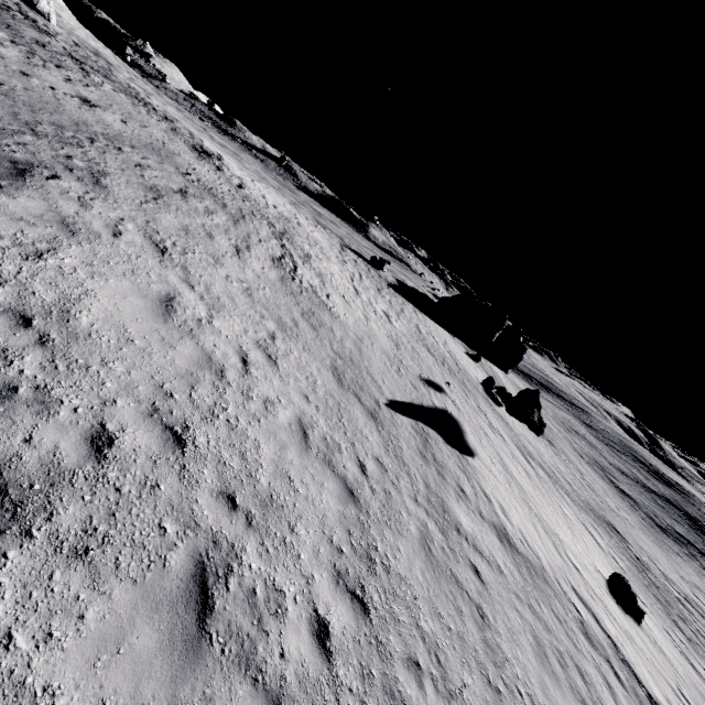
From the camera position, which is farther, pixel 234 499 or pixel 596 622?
pixel 596 622

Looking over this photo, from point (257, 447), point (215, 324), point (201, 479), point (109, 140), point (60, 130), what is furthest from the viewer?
point (109, 140)

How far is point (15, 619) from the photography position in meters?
3.23

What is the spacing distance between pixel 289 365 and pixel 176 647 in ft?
22.5

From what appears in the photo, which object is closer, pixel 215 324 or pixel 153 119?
pixel 215 324

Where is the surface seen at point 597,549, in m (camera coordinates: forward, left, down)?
(21.94, -15.25, 12.24)

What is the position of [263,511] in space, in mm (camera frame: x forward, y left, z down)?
(5891, 1482, 2660)

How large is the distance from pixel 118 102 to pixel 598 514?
43.9 metres

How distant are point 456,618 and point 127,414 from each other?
7.57 m

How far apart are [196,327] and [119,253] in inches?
92.5

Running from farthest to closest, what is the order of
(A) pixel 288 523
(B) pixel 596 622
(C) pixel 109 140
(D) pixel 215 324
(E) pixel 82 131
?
(B) pixel 596 622
(C) pixel 109 140
(E) pixel 82 131
(D) pixel 215 324
(A) pixel 288 523

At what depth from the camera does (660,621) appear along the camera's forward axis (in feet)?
66.2

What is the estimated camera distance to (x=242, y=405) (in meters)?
7.37

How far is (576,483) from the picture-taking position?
35281 millimetres

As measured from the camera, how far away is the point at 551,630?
1005cm

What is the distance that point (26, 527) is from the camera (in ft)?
12.2

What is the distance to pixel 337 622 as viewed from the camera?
5426mm

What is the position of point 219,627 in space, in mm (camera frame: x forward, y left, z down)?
(4262, 1605, 3323)

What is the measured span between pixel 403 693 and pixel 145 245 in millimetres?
10570

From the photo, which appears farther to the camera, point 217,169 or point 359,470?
point 217,169

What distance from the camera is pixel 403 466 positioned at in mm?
10781

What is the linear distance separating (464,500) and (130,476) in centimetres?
1053

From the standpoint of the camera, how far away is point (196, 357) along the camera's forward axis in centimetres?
740
